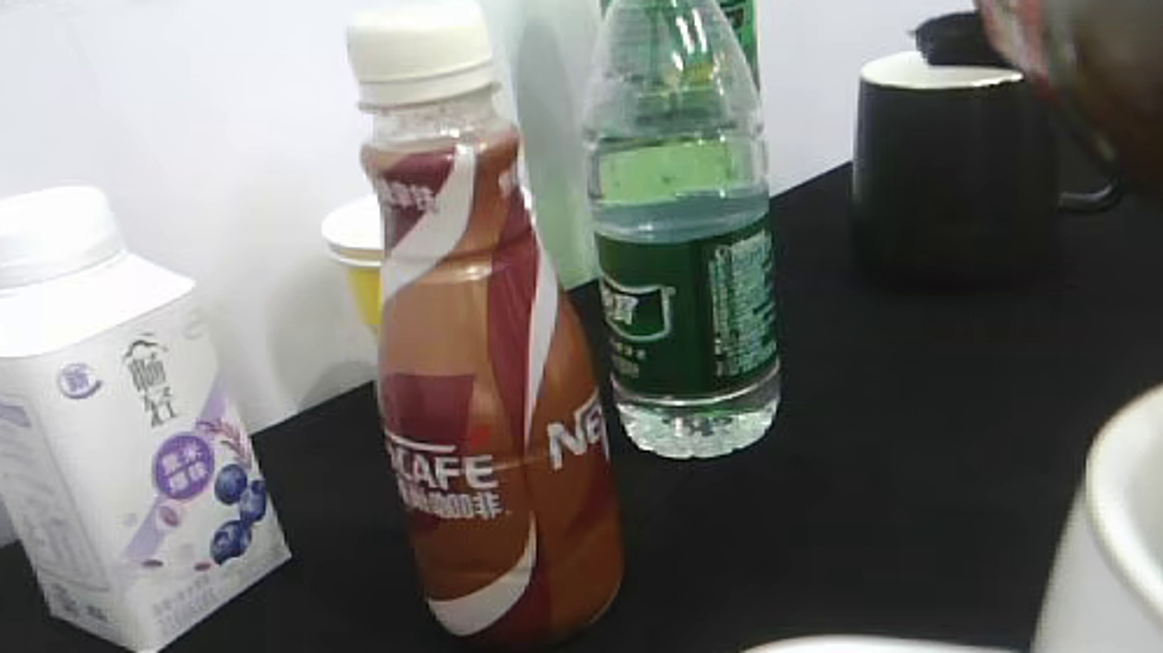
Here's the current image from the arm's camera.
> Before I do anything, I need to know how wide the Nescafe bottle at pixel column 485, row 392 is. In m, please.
0.048 m.
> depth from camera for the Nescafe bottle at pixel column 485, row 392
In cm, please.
27.3 cm.
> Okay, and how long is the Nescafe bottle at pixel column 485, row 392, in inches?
6.2 in.
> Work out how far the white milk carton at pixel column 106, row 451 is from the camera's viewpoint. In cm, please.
30.7 cm.
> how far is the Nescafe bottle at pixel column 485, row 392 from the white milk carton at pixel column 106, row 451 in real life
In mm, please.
111 mm.
